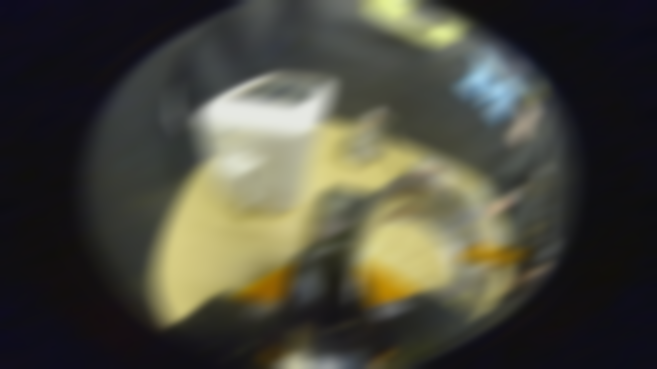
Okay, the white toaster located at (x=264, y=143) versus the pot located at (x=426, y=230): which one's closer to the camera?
white toaster

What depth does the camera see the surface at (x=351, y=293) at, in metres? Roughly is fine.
0.09

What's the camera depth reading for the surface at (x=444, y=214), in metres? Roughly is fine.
0.23

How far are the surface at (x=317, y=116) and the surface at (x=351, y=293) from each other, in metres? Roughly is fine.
0.17

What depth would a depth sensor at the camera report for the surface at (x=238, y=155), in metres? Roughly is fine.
0.14

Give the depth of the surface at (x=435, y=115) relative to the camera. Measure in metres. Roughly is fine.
0.44

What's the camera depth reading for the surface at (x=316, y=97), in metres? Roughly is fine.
0.18

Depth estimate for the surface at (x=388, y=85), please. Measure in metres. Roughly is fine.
0.38

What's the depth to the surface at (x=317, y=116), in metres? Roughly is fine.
0.14

